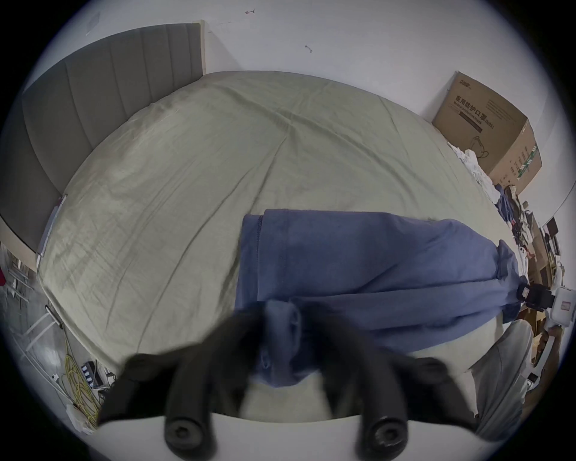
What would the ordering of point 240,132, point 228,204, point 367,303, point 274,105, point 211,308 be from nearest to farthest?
point 211,308 < point 367,303 < point 228,204 < point 240,132 < point 274,105

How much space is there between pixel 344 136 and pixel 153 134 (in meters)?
0.386

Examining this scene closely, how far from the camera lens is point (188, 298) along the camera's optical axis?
0.121 m

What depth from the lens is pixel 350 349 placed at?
6.1 centimetres

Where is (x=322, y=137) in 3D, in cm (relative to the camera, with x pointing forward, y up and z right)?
(26.5, 16.4, 6.0)

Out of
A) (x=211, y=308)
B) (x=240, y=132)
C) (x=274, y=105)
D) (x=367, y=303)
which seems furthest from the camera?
(x=274, y=105)

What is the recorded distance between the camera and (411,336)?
0.440 ft

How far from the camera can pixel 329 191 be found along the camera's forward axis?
0.650 ft

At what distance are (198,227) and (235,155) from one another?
0.119m

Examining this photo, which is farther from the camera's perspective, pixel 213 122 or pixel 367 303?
pixel 213 122

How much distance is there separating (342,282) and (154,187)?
0.817ft

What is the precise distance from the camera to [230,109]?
29.9cm

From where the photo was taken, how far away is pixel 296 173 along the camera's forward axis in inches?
8.14

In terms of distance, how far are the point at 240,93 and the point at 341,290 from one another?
52.9 centimetres

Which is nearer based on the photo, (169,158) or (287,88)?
(169,158)

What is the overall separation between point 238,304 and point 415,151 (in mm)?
491

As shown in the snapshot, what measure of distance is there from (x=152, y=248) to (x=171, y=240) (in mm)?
24

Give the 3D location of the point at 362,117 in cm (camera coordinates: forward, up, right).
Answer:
(36.5, 30.6, 20.0)

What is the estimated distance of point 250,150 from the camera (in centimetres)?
22.3

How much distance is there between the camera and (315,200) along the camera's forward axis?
0.188 m

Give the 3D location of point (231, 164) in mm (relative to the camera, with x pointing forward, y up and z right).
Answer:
(205, 88, -74)

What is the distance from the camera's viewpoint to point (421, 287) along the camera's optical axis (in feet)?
0.515

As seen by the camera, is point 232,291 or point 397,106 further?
point 397,106
